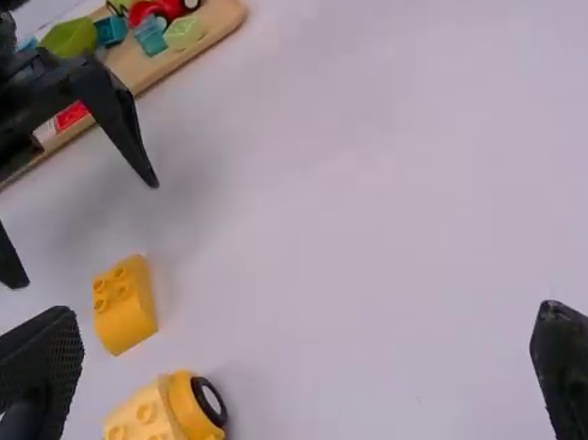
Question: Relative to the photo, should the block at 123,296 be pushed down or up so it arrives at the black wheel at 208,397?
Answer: down

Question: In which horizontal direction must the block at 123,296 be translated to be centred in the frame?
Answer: right

